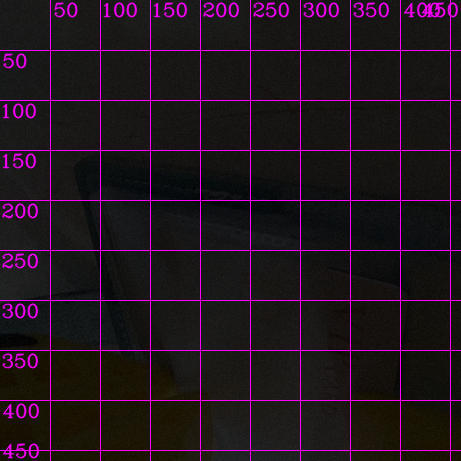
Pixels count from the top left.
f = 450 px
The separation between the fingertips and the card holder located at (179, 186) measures 2 inches.
